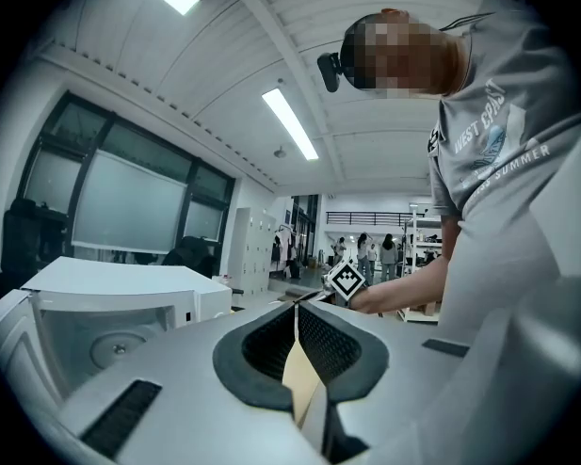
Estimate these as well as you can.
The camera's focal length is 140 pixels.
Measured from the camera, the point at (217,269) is 2.93 metres away.
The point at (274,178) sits 3.72 metres from the camera.
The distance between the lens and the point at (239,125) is 1.93 metres.
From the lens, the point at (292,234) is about 4.48 metres away.
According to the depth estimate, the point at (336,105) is 1.40 metres from the camera.
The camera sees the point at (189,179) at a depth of 2.30 metres.
